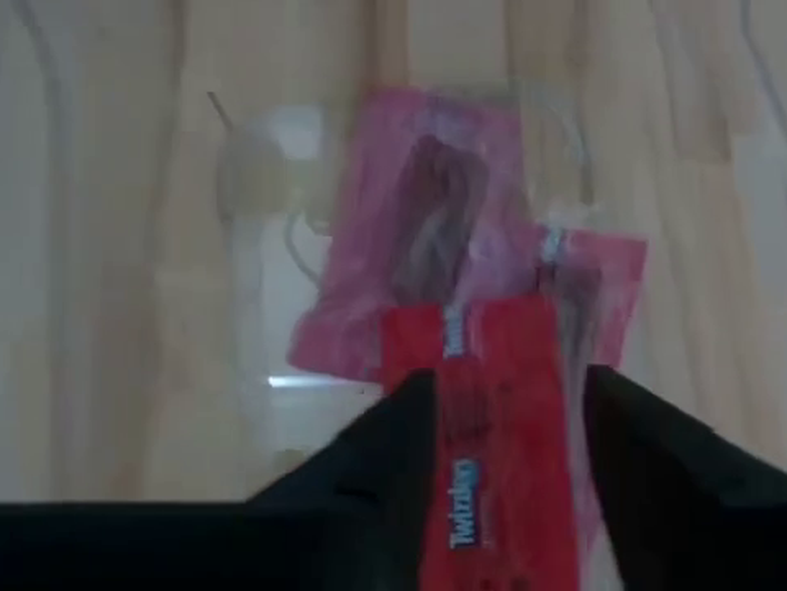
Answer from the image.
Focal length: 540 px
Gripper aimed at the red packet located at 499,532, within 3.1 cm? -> No
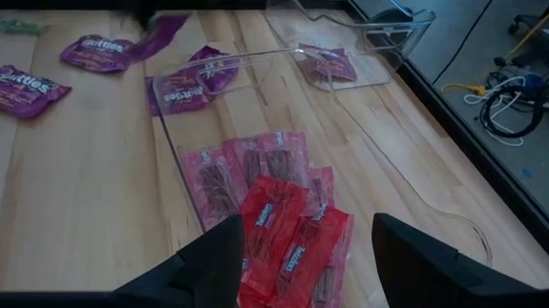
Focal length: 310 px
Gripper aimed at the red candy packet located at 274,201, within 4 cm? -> No
